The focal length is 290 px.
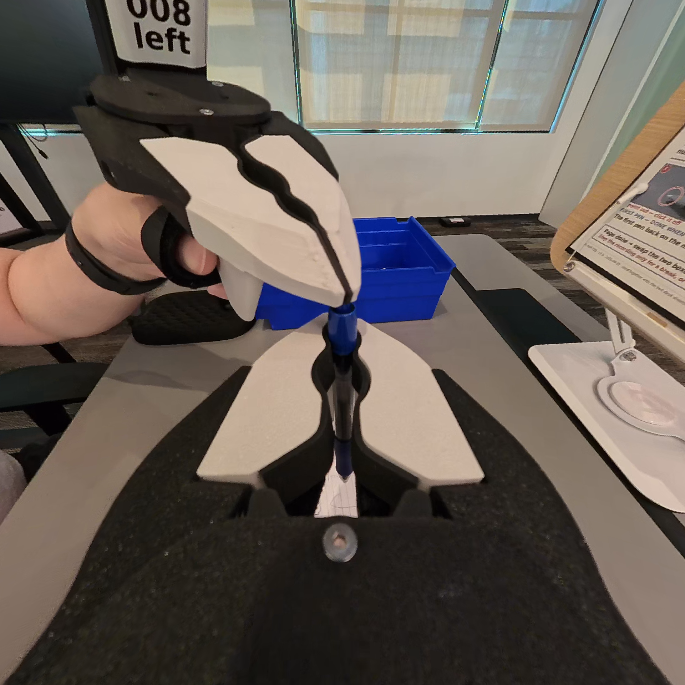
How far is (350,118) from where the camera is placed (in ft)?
7.770

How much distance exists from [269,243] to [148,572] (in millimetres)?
80

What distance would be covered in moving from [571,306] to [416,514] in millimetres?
612

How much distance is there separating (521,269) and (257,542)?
28.36 inches

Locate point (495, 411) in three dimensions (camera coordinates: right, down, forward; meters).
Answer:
(0.183, 0.083, 0.345)

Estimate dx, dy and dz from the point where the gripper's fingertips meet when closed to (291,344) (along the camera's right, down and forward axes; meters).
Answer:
(-0.018, 0.011, -0.039)

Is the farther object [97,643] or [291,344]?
[291,344]

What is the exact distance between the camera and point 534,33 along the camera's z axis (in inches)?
86.48

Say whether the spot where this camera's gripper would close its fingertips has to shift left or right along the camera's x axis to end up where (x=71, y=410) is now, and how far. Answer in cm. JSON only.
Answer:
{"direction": "left", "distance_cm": 94.1}

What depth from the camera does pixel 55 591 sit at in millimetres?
219

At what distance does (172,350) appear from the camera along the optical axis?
421 millimetres

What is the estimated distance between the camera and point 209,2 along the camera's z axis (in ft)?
6.168

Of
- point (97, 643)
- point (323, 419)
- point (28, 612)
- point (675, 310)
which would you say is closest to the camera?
point (97, 643)

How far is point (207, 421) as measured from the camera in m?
0.074

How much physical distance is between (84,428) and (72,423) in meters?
0.020

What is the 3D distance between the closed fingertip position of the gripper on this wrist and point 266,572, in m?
0.109

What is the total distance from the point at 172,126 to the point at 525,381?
43.2 centimetres

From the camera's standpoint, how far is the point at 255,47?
6.695ft

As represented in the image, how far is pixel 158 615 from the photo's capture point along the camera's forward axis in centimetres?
4.1

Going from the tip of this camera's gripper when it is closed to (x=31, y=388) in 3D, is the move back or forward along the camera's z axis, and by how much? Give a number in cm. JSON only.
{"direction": "forward", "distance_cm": 35.7}

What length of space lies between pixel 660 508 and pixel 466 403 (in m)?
0.346

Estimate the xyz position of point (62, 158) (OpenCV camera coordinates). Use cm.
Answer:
(-220.1, -144.9, 226.0)

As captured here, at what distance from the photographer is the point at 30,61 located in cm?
104.9

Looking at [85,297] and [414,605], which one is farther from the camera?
[85,297]

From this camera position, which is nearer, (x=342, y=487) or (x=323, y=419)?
(x=323, y=419)

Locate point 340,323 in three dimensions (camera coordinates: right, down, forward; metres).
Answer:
(-0.001, -0.007, 0.102)

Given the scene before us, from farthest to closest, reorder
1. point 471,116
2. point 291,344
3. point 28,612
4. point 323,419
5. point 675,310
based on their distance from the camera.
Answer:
1. point 471,116
2. point 675,310
3. point 28,612
4. point 291,344
5. point 323,419
